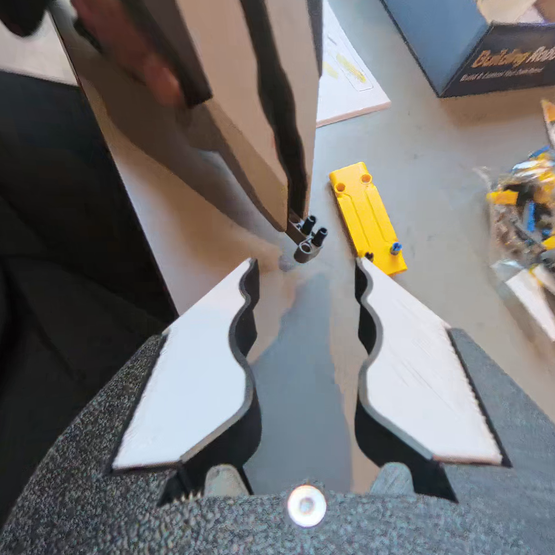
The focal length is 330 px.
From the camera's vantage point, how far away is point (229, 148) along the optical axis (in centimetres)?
13.6

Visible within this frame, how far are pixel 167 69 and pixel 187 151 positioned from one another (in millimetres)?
60

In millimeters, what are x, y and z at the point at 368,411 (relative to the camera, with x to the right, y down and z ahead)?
(21, 30, 68)

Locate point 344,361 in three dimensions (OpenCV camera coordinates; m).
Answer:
(0.037, 0.046, 0.169)

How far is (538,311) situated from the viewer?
0.194 meters

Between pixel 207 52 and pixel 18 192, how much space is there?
0.235 metres

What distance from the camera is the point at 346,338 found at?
175 mm

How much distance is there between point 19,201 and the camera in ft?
0.914

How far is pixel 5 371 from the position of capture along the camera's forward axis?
223 mm

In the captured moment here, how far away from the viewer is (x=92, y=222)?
296 millimetres

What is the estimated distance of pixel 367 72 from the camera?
255mm

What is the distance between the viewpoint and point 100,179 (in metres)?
0.309

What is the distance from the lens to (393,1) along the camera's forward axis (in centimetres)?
28.3

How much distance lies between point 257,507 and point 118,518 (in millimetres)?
23

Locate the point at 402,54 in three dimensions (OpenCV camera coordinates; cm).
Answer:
(10.8, -18.5, 27.7)

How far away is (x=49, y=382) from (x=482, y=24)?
0.374 metres
